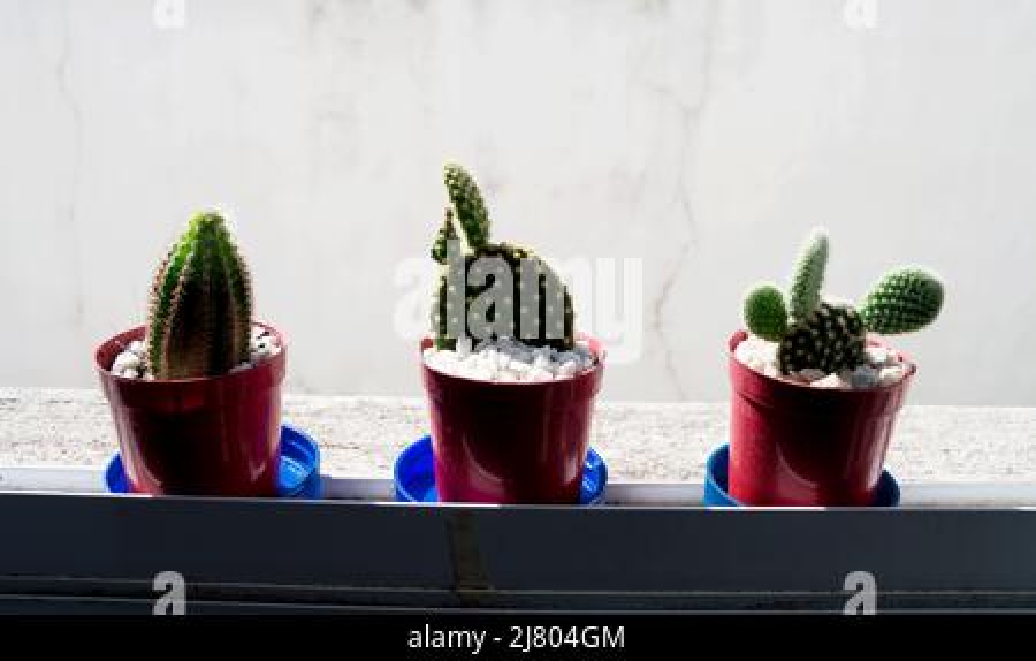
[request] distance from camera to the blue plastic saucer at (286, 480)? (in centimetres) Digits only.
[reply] 51.1
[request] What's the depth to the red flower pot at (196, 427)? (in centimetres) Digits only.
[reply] 45.3
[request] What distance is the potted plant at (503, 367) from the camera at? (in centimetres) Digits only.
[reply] 45.8
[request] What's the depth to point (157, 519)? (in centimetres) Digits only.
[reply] 45.4
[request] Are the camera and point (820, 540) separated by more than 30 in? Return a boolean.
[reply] false
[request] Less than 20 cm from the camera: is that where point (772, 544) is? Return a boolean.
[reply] false
